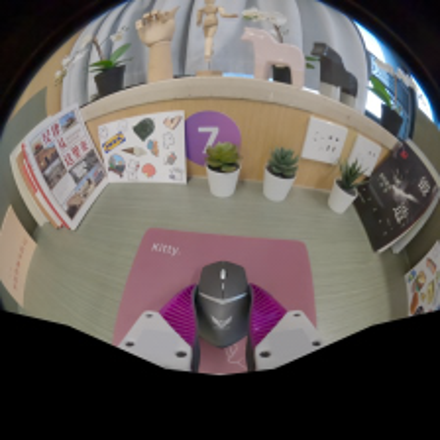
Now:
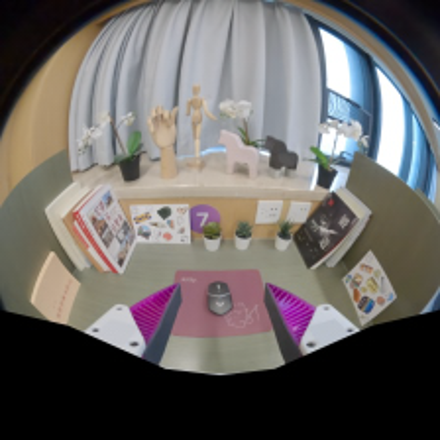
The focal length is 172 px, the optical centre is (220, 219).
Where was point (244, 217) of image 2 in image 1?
[283, 142]
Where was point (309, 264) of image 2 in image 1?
[376, 244]
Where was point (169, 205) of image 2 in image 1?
[152, 115]
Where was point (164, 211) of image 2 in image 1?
[142, 126]
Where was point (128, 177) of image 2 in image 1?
[105, 92]
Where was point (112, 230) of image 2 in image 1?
[66, 163]
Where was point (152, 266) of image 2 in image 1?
[115, 218]
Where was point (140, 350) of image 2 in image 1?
on the gripper
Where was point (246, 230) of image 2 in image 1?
[287, 164]
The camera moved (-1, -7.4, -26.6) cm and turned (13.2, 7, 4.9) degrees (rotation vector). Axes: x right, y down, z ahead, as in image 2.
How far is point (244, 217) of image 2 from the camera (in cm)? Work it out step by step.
Match in image 1: (283, 142)
Lens distortion: too large to triangulate
Depth ~ 58.7 cm
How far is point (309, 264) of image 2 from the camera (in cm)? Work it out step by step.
Match in image 1: (376, 244)
Lens distortion: too large to triangulate
Depth ~ 52.5 cm
